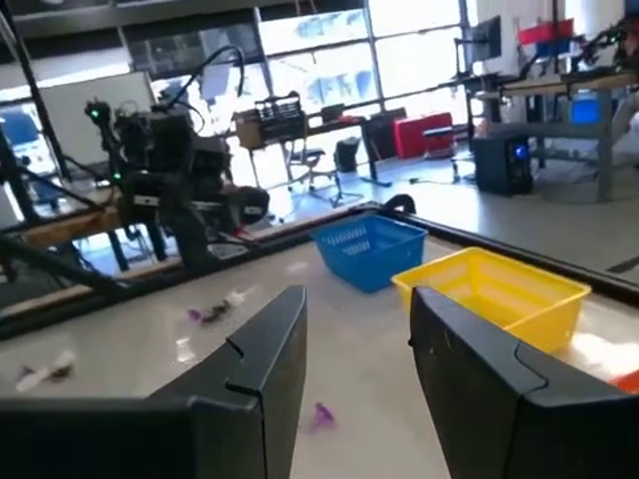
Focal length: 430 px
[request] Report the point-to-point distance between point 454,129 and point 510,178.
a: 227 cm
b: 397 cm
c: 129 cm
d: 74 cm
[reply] c
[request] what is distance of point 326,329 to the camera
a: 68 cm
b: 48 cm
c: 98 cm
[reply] b
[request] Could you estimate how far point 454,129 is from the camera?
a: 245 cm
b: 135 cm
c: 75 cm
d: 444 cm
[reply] d
